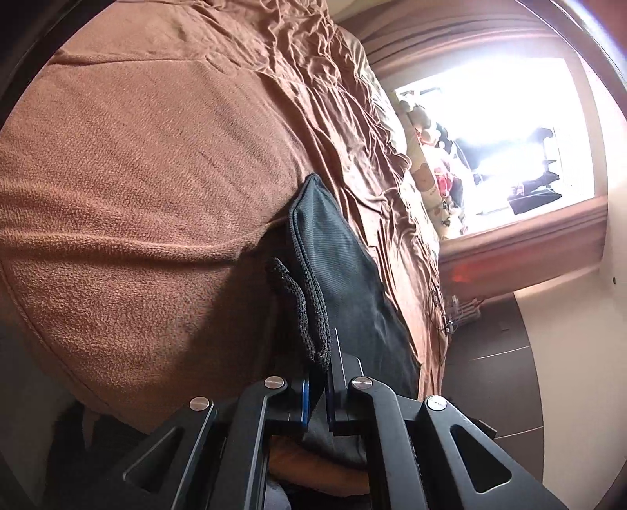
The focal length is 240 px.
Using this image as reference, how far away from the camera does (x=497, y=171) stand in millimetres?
1481

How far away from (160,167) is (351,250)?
253 mm

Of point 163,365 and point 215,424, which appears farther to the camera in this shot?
point 163,365

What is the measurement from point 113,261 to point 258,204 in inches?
5.37

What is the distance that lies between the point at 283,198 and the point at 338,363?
18.9cm

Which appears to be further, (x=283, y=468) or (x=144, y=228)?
(x=283, y=468)

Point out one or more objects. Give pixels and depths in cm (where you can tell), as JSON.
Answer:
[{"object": "fuzzy brown blanket", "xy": [129, 204], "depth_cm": 10.3}, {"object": "bright window", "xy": [501, 137]}]

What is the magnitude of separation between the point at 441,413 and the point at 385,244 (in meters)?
0.513

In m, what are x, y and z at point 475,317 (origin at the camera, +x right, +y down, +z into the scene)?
(1.391, 0.393, 1.710)

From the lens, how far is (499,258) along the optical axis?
148.0 centimetres

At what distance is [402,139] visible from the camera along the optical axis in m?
1.010

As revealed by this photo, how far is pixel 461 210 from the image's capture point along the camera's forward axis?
1623mm

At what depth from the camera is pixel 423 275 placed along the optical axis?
788 millimetres

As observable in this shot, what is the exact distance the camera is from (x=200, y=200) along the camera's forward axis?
0.150 meters

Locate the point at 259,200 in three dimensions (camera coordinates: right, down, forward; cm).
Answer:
(-4.9, -6.4, 20.6)

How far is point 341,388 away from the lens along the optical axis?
0.079 meters

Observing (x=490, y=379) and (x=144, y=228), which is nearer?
(x=144, y=228)

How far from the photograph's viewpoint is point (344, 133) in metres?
0.519
